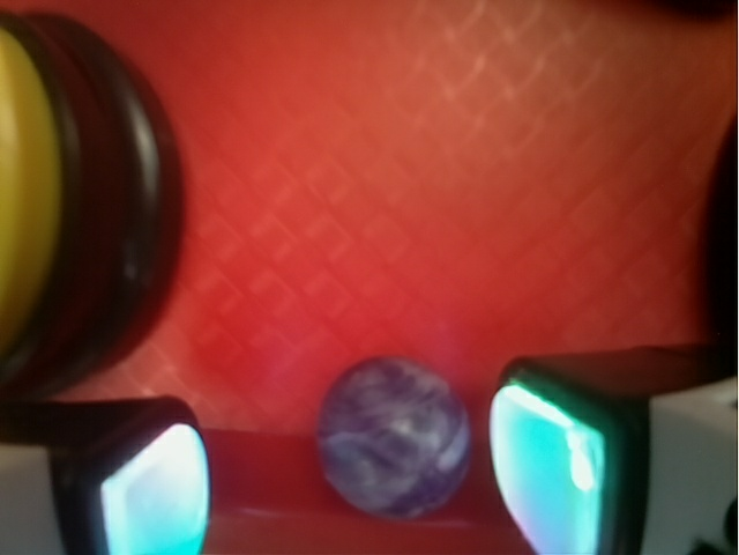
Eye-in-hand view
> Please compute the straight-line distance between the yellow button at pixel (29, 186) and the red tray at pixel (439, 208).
68 mm or so.
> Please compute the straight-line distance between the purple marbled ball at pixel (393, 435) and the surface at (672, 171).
76 mm or so.
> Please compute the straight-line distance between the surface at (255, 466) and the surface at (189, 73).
81 mm or so.
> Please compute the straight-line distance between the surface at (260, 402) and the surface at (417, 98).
70 mm or so.
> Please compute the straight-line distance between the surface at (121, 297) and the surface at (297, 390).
38 mm or so.
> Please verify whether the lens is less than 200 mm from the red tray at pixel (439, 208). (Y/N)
Y
